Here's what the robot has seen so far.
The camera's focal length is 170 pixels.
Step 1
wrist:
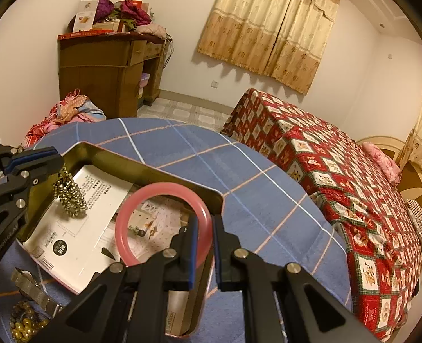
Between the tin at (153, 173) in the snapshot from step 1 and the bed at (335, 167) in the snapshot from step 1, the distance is 581 mm.
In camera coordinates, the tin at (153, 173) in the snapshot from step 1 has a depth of 187 mm.
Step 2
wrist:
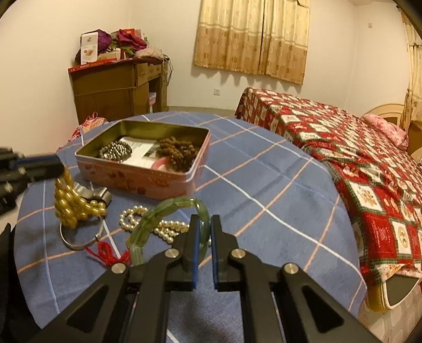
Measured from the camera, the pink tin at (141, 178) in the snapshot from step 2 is 204 mm away.
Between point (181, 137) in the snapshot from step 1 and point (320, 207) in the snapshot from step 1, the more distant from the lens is point (320, 207) in the snapshot from step 1.
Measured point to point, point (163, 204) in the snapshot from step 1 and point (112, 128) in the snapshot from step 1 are 188 mm apart.
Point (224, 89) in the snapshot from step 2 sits 2138 mm from the camera.
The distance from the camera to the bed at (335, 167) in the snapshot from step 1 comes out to 484 mm.
